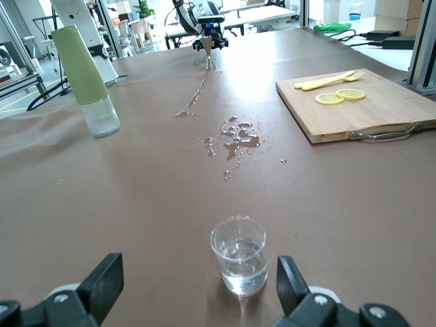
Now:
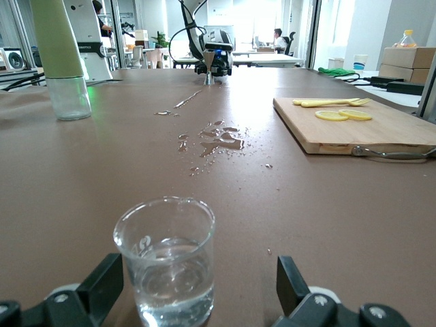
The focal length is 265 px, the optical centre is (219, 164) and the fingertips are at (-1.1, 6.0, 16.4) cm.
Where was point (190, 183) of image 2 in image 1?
[227, 187]
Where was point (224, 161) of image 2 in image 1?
[247, 161]
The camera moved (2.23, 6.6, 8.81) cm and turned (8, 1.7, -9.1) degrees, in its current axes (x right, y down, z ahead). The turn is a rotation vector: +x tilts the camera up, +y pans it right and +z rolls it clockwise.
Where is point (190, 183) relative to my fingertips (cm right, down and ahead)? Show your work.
Match in image 1: (227, 187)
Lens distortion: small
Without the rotation = (227, 187) rotated by (-8, -1.7, 9.1) degrees = (212, 225)
Disparity in y = 225 − 183 = 42 px
Pixels from centre = 225 − 164 = 61 px
Depth = (focal length × move down − pixels from centre × move ahead) / disparity = (265 × 6.6 − 61 × 8.81) / 42 = (1749 − 537.41) / 42 = 1211.59 / 42 = 28.8 cm
Right of the camera = (x − centre x) × depth / focal length = (190 − 219) × 28.8 / 265 = -3.2 cm
Down from the camera = (y − centre y) × depth / focal length = (183 − 164) × 28.8 / 265 = 2.1 cm
Offset = (right, down, depth) − fingertips = (-3.2, 2.1, 28.8) − (-1.1, 6.0, 16.4) = (-2.1, -3.9, 12.4) cm
If I closed now, would that point be between the fingertips? no
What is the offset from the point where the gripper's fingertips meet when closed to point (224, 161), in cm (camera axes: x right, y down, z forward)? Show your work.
Match in image 1: (247, 161)
Lens distortion: small
Without the rotation = (247, 161) rotated by (-8, -1.7, 9.1) degrees = (236, 202)
Disparity in y = 202 − 161 = 41 px
Pixels from centre = 202 − 164 = 38 px
Depth = (focal length × move down − pixels from centre × move ahead) / disparity = (265 × 6.6 − 38 × 8.81) / 41 = (1749 − 334.78) / 41 = 1414.22 / 41 = 34.5 cm
Right of the camera = (x − centre x) × depth / focal length = (224 − 219) × 34.5 / 265 = 0.7 cm
Down from the camera = (y − centre y) × depth / focal length = (161 − 164) × 34.5 / 265 = -0.4 cm
Offset = (right, down, depth) − fingertips = (0.7, -0.4, 34.5) − (-1.1, 6.0, 16.4) = (1.8, -6.4, 18.1) cm
If I closed now, would that point be between the fingertips? no
